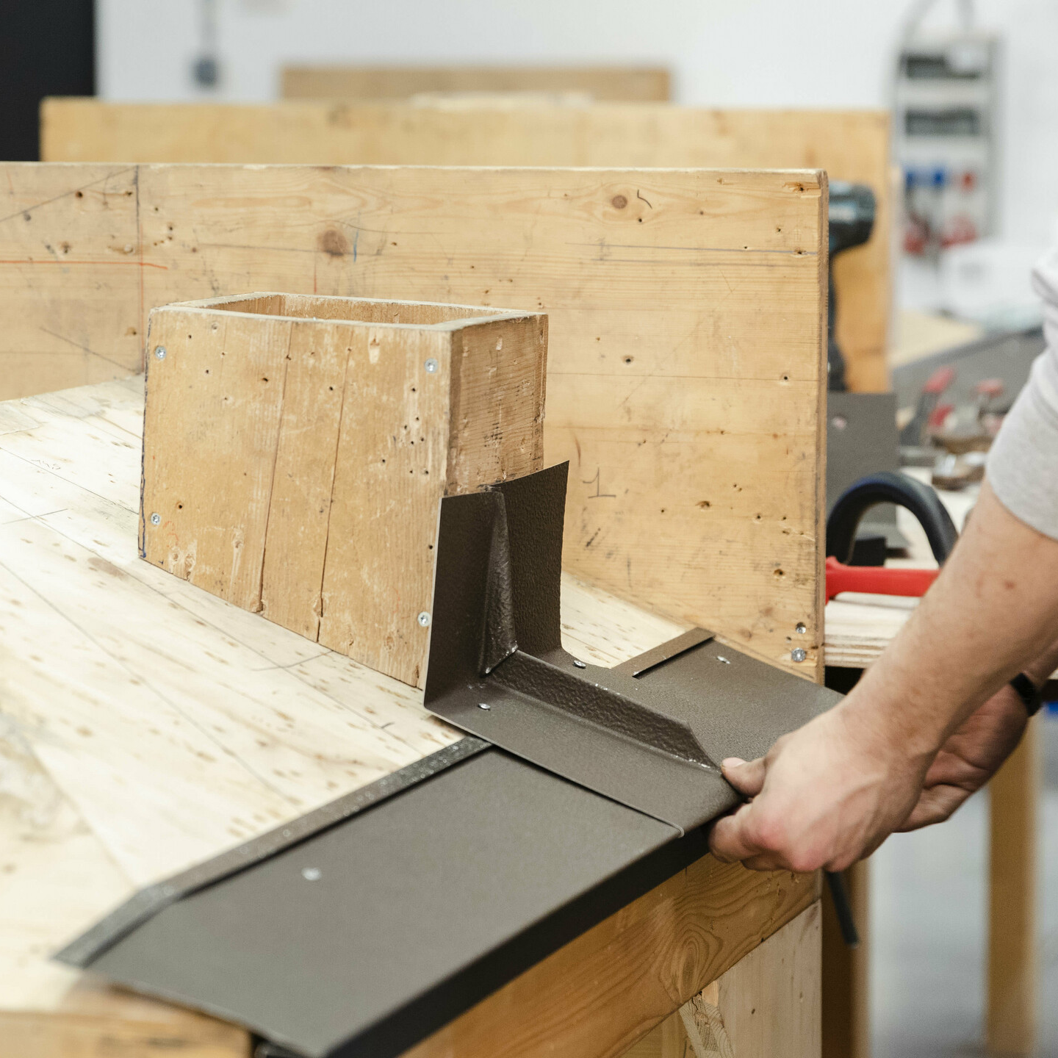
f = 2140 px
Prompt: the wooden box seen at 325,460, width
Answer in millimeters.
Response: 305

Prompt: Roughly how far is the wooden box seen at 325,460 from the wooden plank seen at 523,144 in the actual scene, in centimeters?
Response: 169.1

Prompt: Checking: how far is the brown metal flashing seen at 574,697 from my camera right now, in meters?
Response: 1.484

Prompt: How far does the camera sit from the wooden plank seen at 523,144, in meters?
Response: 3.112

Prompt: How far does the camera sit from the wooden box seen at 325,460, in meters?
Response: 1.504

